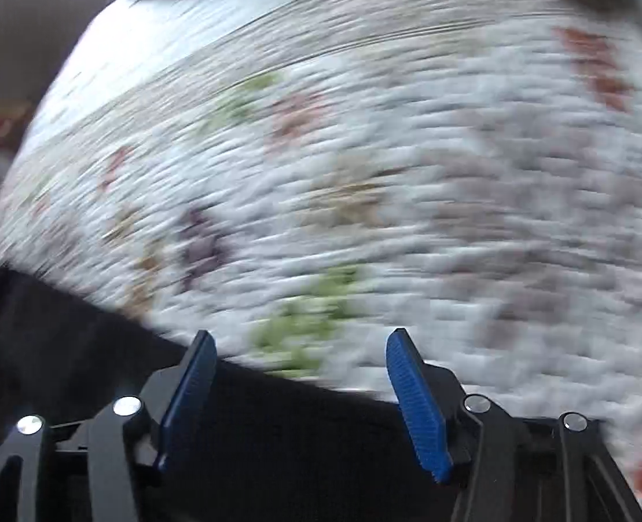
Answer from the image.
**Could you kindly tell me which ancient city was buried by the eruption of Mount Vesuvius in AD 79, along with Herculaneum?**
Pompeii

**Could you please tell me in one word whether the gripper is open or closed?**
Open

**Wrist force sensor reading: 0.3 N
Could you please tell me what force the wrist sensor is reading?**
The wrist sensor is reading 0.3 N.

**Verify: pixel <252, 477> has smaller depth from the camera than the spot at <80, 360>. Answer yes or no.**
yes

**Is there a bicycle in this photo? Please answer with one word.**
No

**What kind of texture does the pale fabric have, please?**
Quilted, with wavy ridges

